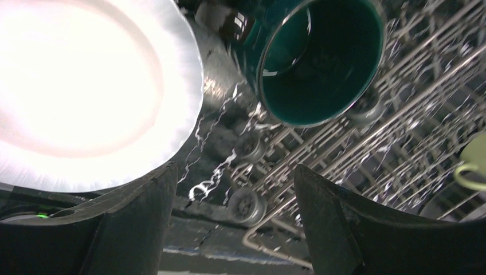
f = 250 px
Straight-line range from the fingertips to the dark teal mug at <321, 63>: 118 mm.
